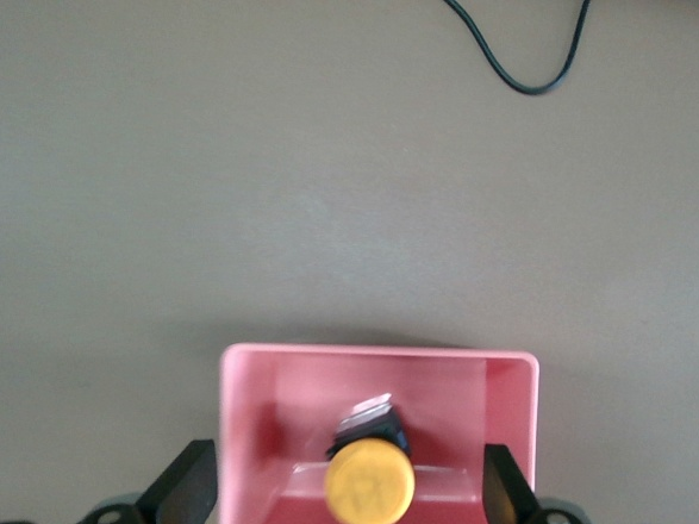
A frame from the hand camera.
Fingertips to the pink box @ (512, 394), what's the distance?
Close to 0.10 m.
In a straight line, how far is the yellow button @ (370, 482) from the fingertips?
The yellow button @ (370, 482) is 0.04 m away.
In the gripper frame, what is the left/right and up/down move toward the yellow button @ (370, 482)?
The gripper should go 0.01 m right and 0.03 m down.
